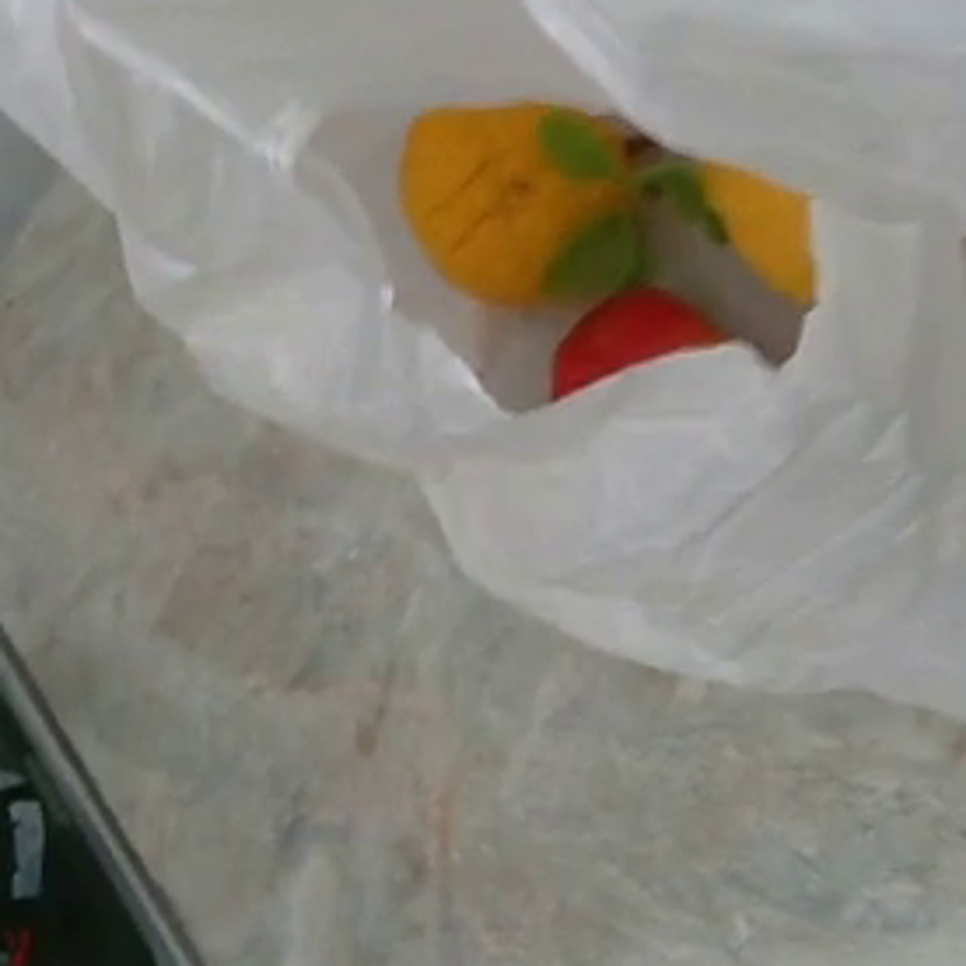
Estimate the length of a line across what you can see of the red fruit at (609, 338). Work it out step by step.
Real size ≈ 4.2 cm
Edge pixels: (554, 358), (693, 309)
Size in the image = √((693 − 554)² + (358 − 309)²) = 147 px
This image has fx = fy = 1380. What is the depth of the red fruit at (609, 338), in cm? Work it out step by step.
Depth = focal length × real size / size in the image = 1380 × 4.2 / 147 = 39.4 cm
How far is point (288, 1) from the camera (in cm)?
15.8
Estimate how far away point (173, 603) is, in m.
0.514
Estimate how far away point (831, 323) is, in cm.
14.3
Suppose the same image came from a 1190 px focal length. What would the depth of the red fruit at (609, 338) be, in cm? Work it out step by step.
Depth = focal length × real size / size in the image = 1190 × 4.2 / 147 = 34.0 cm
